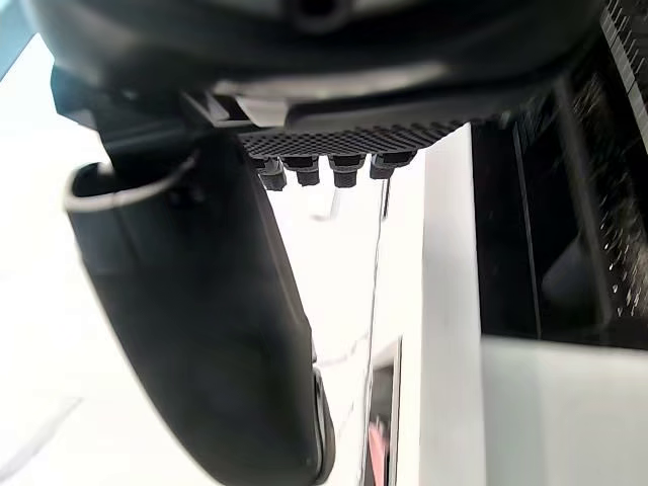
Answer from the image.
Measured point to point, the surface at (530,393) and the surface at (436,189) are 6.0 inches apart.
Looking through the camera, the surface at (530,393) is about 8.0 inches away.
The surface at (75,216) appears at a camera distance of 1.9 inches.
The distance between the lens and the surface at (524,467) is 7.3 inches.
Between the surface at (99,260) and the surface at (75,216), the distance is 0.3 inches.
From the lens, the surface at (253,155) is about 3.2 inches away.
